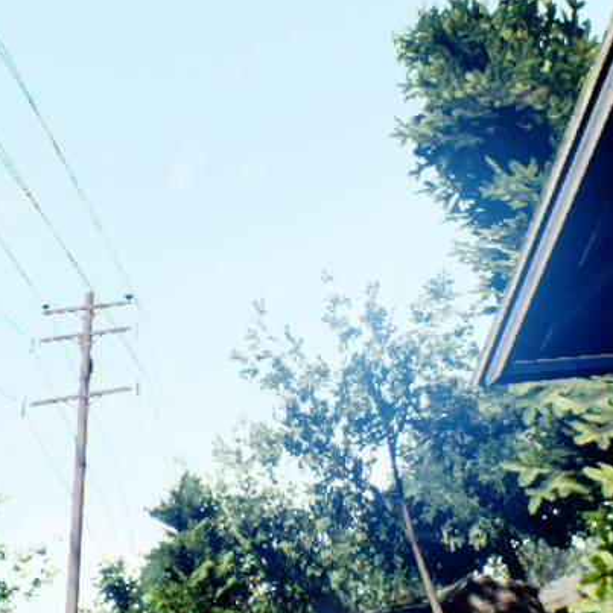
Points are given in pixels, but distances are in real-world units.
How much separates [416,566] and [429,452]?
11.7 metres

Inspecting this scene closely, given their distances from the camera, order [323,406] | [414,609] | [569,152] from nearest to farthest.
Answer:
[569,152]
[323,406]
[414,609]

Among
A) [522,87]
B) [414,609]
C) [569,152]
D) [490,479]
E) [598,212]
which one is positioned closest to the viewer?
[569,152]

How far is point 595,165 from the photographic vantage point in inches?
134

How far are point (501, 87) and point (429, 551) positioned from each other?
4692 centimetres

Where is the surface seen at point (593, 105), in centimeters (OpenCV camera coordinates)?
(202, -140, 330)

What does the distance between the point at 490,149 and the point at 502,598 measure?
36.3m

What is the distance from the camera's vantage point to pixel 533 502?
9338mm

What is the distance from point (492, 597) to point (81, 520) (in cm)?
3649

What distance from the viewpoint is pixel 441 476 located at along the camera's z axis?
48.7m

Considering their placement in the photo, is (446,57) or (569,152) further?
(446,57)

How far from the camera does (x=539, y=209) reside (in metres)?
3.69

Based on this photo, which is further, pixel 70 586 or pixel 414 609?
pixel 414 609

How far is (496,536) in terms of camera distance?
1667 inches

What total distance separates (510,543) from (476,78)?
45401mm

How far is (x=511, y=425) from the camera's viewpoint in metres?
49.2

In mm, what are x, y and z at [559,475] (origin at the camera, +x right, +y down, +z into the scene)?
(5058, 3365, 9388)

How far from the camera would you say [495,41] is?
13.3 meters

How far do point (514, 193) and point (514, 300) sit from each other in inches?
297

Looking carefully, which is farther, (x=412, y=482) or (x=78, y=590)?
(x=412, y=482)

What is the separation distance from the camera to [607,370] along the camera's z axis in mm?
4806

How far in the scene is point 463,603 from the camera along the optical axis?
114 ft

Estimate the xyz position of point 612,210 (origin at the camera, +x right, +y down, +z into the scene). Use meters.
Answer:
(2.44, -0.76, 3.74)
